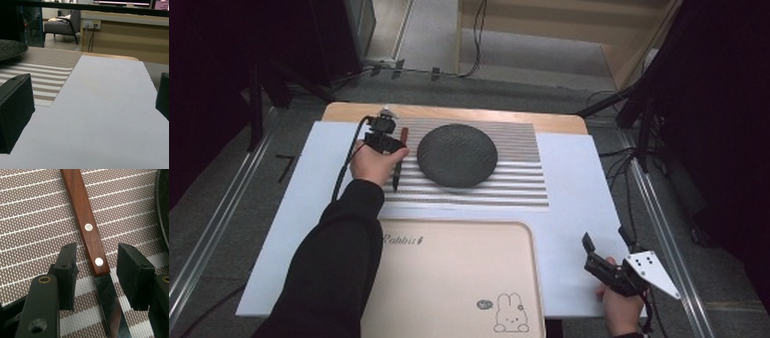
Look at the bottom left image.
The red-brown riveted wooden handle at (86, 225) lies at roughly 11.6 centimetres from the camera.
Between the red-brown riveted wooden handle at (86, 225) and the steel blade at (110, 306), the distance is 6.2 centimetres.
From where the picture was taken, the steel blade at (110, 306) is about 10.9 centimetres away.
Along the camera's viewing axis, the spot at (73, 200) is 11.9 centimetres out.
Looking through the camera, the spot at (5, 193) is about 12.5 centimetres away.
